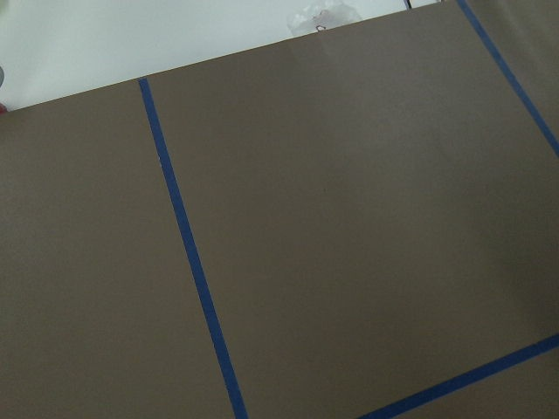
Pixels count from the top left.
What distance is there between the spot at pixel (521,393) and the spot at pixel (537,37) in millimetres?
412

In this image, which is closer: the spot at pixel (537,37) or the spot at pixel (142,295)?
spot at pixel (142,295)

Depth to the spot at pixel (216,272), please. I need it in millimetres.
384

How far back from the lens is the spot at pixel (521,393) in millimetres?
359

